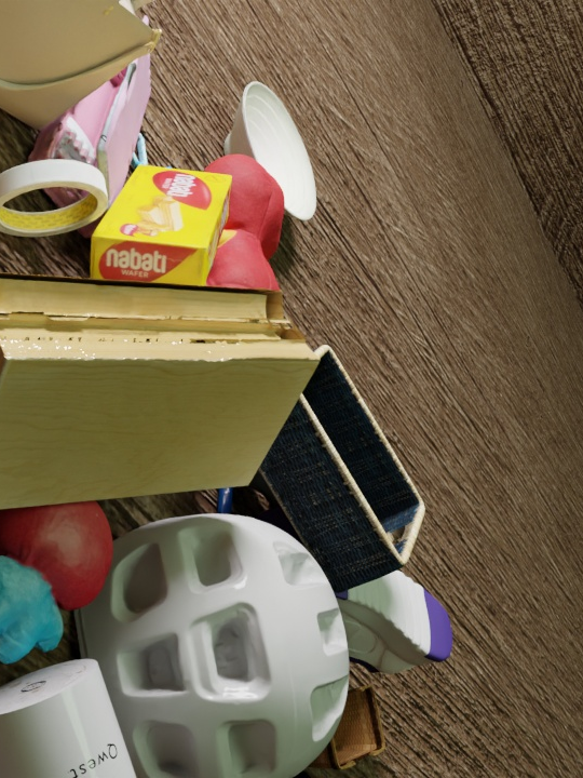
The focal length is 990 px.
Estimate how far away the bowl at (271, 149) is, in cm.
120.6
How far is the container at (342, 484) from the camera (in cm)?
88.8
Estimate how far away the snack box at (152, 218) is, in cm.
86.1
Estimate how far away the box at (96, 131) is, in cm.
90.5
